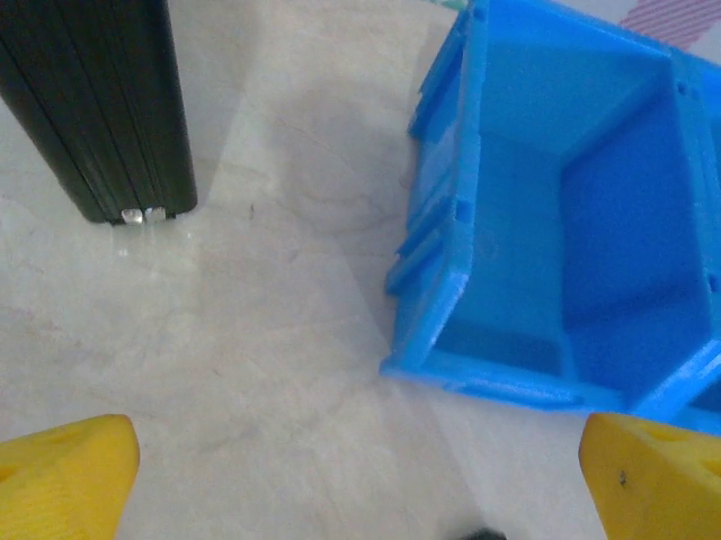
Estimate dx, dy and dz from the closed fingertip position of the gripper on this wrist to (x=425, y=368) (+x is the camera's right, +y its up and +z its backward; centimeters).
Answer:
(3.6, -1.6, -13.9)

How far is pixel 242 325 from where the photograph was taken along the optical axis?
10.70 inches

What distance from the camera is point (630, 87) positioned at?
0.309 m

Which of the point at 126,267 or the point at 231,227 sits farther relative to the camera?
the point at 231,227

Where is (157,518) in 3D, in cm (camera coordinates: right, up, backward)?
(-10.2, -12.8, -22.8)

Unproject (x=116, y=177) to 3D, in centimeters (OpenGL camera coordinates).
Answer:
(-11.7, 4.6, -21.6)

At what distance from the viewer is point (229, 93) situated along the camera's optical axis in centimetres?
32.6

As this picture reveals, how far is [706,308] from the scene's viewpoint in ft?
0.727

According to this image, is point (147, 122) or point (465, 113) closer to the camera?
point (147, 122)

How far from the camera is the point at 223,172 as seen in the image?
0.996 ft

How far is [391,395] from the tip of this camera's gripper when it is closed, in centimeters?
19.3

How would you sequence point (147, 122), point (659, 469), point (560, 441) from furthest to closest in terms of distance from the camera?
point (560, 441) → point (147, 122) → point (659, 469)

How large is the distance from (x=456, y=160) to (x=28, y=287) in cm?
24.7

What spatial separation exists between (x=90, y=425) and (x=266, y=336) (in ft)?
0.625

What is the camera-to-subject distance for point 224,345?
0.265 metres

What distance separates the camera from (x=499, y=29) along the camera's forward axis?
0.944 feet

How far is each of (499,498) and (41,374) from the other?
27.6 cm

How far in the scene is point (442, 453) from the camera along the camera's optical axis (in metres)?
0.275

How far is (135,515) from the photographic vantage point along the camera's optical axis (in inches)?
8.89

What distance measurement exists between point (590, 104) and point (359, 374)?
0.861 ft

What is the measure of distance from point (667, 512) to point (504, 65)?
310 millimetres

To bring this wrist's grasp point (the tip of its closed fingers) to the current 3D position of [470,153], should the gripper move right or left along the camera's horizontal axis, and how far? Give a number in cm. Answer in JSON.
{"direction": "right", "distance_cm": 5.6}

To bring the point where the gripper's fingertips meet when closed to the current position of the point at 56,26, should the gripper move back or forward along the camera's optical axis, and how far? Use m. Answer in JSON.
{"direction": "forward", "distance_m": 0.048}

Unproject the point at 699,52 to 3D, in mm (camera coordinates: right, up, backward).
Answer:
(352, 224, -448)

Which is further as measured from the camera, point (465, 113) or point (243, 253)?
point (243, 253)

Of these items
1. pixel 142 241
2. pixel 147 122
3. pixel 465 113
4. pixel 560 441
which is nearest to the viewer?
pixel 147 122

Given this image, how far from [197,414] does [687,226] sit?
0.294 metres
